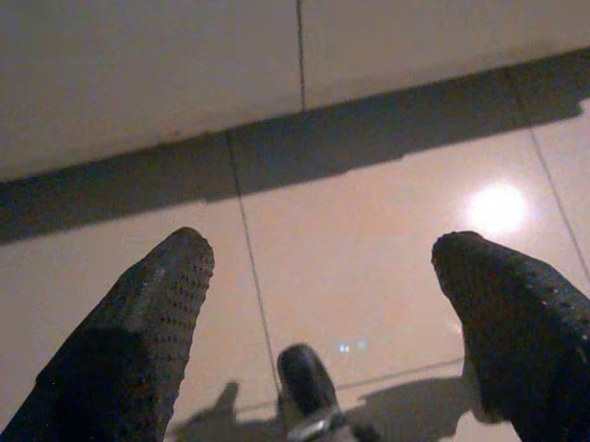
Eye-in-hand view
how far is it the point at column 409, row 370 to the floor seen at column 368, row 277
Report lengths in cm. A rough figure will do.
Approximately 17 centimeters
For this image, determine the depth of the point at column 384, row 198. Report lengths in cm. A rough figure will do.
Approximately 71 centimeters
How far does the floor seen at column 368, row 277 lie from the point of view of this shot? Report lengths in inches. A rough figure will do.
Approximately 27 inches
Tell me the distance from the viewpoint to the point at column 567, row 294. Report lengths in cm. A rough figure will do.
Approximately 7 centimeters
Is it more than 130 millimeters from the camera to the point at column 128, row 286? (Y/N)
N
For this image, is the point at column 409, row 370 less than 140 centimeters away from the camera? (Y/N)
Y
